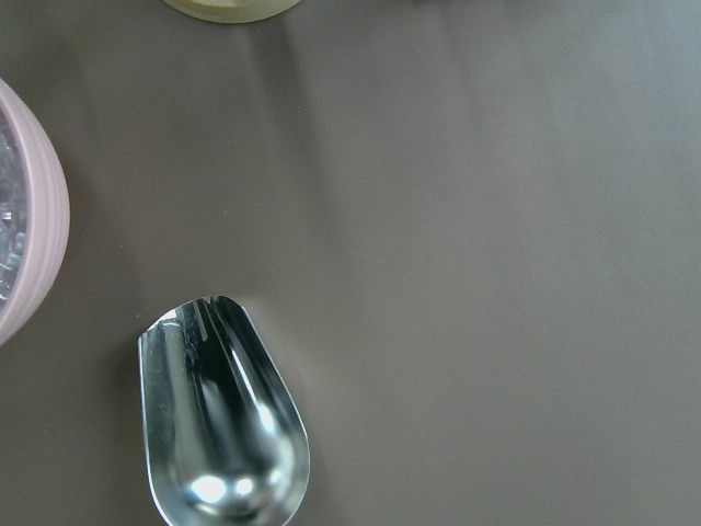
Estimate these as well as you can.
Estimate the camera's range to the spot at pixel 608,480. Report lengths in inches. No need to be exact. Don't use digits. thirteen inches
How far from the camera would you say the spot at pixel 572,238 is (inches)? No need to be exact. Don't use digits. thirteen inches
depth of the spot at pixel 237,42
Report lengths in inches. No need to be exact. Don't use digits. thirteen inches
Now determine: the spot at pixel 657,172 or the spot at pixel 57,190, which is farther from the camera? the spot at pixel 657,172
Between the spot at pixel 572,238 and the spot at pixel 237,42, how far is it (inches)? No need to be exact. Don't use digits. ten inches
What's the z-distance of the spot at pixel 84,235 from the camera (inches)? No need to be exact. Don't use digits. thirteen inches
What distance separates the spot at pixel 655,77 from the camera (inches)? No need to be exact. Don't use digits. thirteen inches
The spot at pixel 657,172 is how far from the spot at pixel 84,235 (inches)? No need to be exact. Don't use digits. fifteen inches
